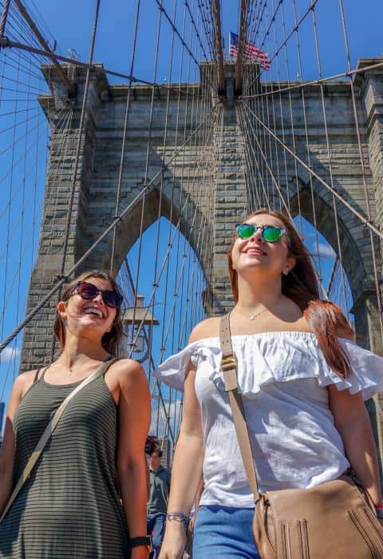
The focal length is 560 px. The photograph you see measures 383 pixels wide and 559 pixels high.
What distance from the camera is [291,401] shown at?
130 centimetres

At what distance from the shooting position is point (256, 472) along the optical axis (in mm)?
1246

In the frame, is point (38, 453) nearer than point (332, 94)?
Yes

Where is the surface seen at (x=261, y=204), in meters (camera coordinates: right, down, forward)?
(1.22, -1.30, 9.71)

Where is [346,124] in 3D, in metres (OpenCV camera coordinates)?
(2.91, -2.91, 10.46)

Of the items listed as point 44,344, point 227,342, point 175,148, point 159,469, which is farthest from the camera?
point 175,148

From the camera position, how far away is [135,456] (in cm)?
157

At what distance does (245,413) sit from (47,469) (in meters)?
0.57

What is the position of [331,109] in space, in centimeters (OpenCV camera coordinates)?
(267, -324, 1063)

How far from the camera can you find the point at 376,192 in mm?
9820

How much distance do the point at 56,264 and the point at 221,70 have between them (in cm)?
437

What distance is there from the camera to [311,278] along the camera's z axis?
1.70 metres

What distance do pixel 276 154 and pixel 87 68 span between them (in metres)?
5.00

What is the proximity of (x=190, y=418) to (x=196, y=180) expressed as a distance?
30.3 ft

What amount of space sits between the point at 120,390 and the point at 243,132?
28.1ft

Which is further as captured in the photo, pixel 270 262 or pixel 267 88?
pixel 267 88

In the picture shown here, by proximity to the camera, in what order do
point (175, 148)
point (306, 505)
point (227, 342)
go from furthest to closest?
point (175, 148) > point (227, 342) > point (306, 505)

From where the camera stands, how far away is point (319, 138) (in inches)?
412

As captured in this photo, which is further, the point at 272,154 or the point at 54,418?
the point at 272,154

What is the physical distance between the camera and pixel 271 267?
158 cm

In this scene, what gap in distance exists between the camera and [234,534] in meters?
1.20

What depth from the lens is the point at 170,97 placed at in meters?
10.8

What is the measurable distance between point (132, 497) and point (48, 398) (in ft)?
1.20
